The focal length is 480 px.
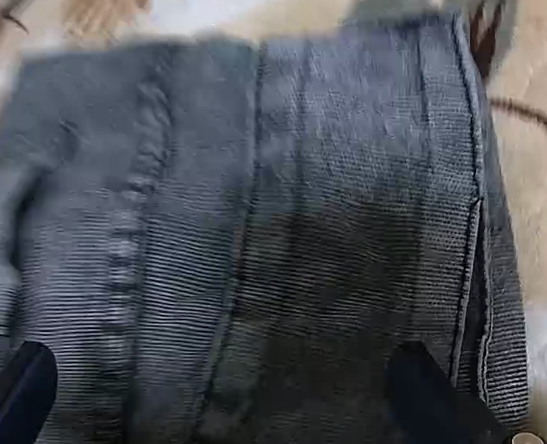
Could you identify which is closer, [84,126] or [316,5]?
[84,126]

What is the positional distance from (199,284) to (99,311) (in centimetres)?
3.3

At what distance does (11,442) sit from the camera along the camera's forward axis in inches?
3.01

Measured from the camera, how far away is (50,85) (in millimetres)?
200

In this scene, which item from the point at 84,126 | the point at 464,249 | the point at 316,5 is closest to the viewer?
the point at 464,249

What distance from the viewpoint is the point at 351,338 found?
124mm

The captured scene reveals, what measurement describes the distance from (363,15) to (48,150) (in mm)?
148

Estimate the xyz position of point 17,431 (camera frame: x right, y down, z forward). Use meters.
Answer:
(-0.051, 0.043, 0.080)

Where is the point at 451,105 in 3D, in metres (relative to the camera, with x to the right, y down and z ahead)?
(0.053, -0.034, 0.132)

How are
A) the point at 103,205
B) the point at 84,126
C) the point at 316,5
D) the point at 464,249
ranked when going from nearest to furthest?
the point at 464,249 → the point at 103,205 → the point at 84,126 → the point at 316,5

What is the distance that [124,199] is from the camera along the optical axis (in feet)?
0.489

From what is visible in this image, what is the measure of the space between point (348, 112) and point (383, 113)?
0.010m

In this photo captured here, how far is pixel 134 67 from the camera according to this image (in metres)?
0.176

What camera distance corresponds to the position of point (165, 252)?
141 mm

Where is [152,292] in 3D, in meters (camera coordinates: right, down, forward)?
(-0.035, 0.021, 0.138)

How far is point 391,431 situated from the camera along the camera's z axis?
112 millimetres

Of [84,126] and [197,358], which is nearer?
[197,358]

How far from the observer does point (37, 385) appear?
0.305 ft

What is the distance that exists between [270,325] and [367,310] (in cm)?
2.7

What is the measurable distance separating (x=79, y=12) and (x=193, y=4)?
114 mm

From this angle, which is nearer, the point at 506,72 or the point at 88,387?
the point at 88,387

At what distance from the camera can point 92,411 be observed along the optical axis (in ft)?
0.424

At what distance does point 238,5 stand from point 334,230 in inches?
6.19
